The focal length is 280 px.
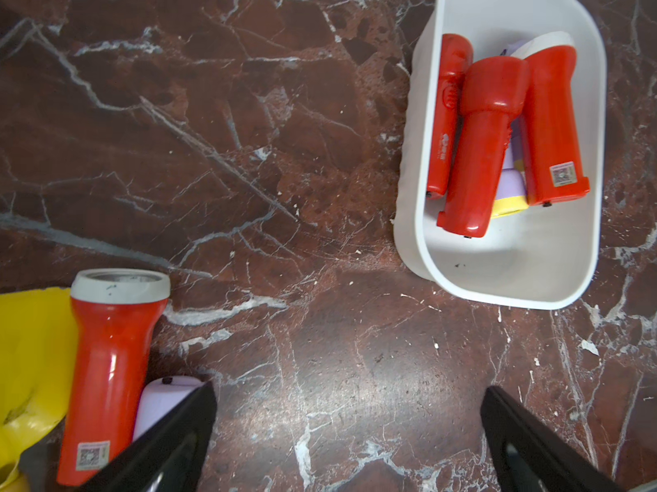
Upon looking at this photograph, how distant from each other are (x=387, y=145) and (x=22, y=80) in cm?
26.6

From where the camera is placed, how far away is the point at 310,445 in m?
0.223

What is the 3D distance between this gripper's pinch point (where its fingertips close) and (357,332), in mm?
142

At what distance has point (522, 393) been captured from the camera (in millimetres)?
263

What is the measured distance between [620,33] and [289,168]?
17.55 inches

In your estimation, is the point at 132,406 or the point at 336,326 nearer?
the point at 132,406

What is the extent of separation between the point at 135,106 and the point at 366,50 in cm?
19.5

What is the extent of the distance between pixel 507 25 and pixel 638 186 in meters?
0.254

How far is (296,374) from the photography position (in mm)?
224

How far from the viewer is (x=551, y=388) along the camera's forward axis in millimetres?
270

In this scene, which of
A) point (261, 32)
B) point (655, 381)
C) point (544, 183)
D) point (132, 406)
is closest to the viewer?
point (132, 406)

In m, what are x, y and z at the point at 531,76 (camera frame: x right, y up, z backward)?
(0.159, 0.125, -0.204)

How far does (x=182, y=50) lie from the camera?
0.725 ft

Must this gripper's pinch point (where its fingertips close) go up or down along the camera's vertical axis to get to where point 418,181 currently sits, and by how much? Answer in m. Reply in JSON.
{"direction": "up", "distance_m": 0.091}

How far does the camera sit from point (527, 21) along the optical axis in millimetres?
236

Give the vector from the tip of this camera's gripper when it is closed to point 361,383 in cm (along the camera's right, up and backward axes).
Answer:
(2.2, -5.9, -13.8)

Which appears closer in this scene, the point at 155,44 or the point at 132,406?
the point at 132,406

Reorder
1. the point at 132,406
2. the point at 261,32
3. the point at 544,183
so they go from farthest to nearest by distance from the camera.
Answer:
the point at 261,32, the point at 544,183, the point at 132,406

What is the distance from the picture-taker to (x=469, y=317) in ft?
0.840

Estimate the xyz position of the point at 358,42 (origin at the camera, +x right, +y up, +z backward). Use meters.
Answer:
(0.028, 0.174, -0.249)

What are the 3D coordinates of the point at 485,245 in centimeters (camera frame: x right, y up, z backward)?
(15.5, 0.1, -26.2)

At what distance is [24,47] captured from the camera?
7.98 inches

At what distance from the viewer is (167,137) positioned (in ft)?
0.709

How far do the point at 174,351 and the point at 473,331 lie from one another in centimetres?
25.5

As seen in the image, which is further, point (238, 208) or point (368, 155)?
point (368, 155)

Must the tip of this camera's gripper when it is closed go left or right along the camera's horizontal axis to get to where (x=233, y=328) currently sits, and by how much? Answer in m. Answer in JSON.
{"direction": "left", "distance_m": 0.078}

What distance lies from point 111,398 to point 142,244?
93 mm
